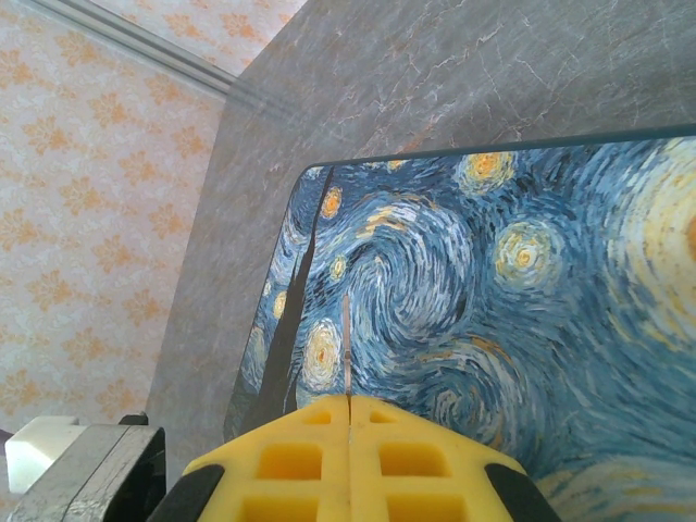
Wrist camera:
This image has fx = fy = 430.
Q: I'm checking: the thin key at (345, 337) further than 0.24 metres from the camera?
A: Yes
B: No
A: B
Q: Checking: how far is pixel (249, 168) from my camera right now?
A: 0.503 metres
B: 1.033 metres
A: A
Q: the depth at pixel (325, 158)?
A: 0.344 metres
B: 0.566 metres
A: A
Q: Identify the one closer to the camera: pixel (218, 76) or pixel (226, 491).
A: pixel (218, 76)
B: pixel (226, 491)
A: B
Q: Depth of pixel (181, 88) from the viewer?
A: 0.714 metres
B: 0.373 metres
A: A
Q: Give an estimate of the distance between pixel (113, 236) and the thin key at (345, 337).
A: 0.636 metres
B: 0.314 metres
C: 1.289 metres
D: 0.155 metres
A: A
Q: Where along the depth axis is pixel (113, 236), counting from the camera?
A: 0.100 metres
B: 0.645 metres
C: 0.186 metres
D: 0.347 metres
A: B
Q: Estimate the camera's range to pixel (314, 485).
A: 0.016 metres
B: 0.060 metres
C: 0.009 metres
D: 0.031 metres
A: B
